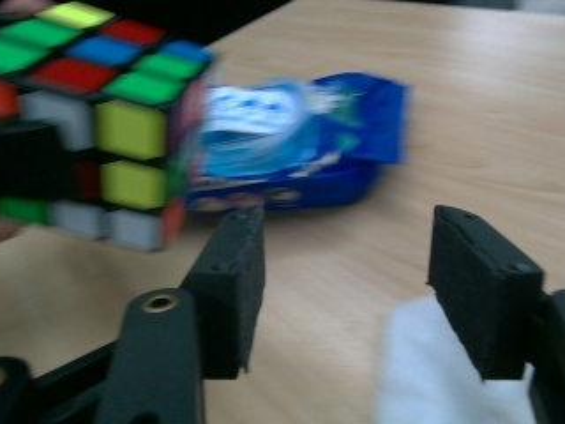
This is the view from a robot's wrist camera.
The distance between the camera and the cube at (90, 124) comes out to 0.11 m.
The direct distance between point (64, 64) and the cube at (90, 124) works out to 0.02 m.
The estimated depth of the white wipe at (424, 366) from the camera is 0.17 m.
